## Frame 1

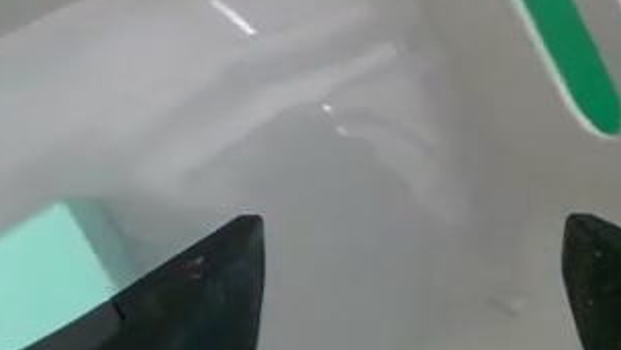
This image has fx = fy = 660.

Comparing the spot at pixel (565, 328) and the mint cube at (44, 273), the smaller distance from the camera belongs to the mint cube at (44, 273).
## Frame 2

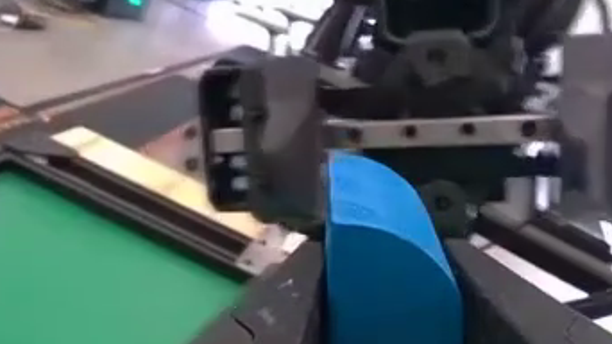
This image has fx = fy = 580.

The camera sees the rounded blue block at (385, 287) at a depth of 87 mm.
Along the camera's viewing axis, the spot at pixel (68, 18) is 4047 mm out.
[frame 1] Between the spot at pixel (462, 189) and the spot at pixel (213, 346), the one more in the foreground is the spot at pixel (213, 346).
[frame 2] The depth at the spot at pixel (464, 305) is 87 mm.
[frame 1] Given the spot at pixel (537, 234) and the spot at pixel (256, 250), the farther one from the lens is the spot at pixel (537, 234).
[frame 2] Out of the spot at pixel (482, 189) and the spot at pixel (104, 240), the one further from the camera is the spot at pixel (104, 240).
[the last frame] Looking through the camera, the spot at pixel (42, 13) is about 3929 mm away.
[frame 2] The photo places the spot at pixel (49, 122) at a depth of 2609 mm.
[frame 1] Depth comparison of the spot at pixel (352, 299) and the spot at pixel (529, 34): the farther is the spot at pixel (352, 299).
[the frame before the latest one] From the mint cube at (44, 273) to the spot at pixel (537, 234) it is 126 mm.
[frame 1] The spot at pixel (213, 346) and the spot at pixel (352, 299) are 104 mm apart.
